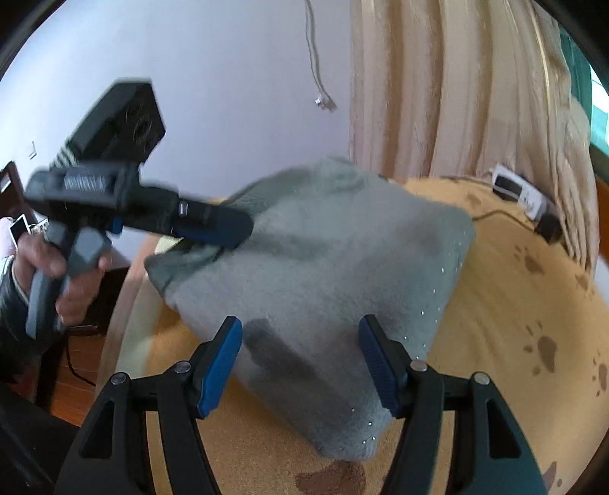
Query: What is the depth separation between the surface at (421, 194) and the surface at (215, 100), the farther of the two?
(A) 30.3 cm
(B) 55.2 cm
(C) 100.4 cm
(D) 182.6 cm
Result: (A)
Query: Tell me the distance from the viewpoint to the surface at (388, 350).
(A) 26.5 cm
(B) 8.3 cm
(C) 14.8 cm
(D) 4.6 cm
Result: (B)
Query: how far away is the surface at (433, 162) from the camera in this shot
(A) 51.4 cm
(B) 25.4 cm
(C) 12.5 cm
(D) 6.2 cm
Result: (A)
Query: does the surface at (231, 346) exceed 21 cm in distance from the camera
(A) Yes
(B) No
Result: (B)
